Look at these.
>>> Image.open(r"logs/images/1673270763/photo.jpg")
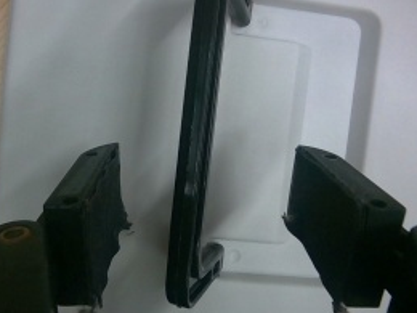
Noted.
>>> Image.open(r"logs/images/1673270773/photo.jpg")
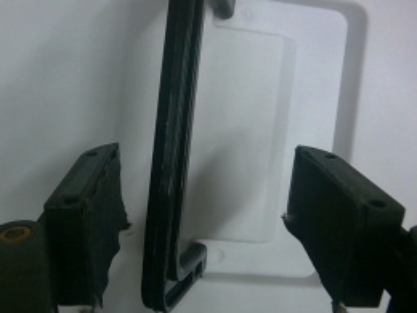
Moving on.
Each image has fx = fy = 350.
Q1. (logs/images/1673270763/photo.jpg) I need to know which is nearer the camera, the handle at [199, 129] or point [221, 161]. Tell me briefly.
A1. Should be the handle at [199, 129].

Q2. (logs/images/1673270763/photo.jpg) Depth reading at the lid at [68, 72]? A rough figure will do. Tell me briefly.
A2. Approximately 14 cm.

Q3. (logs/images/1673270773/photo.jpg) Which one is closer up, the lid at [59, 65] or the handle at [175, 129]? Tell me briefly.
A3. It looks like the handle is nearer.

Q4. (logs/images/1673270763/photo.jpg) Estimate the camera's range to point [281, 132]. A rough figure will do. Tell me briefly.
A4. It's 15 cm away.

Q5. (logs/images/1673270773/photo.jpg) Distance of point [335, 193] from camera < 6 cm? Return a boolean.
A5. False

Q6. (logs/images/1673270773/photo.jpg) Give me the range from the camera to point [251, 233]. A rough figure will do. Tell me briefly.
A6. Close to 14 cm.

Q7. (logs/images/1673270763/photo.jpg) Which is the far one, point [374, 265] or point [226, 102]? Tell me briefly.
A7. Point [226, 102] is more distant.

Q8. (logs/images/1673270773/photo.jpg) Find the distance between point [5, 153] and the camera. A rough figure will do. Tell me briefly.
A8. Maybe 13 cm.

